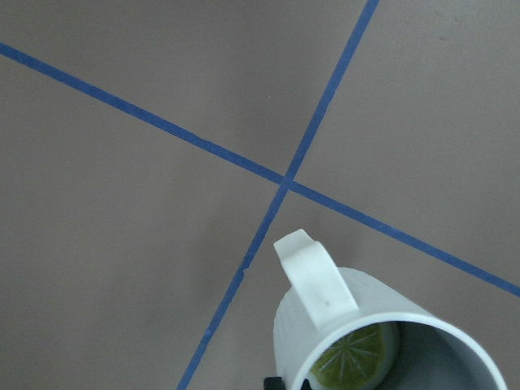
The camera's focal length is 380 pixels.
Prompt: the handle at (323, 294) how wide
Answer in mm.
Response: Approximately 21 mm

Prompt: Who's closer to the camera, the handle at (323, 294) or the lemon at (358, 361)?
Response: The handle

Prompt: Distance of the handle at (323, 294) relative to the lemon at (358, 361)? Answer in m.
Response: Approximately 0.10 m

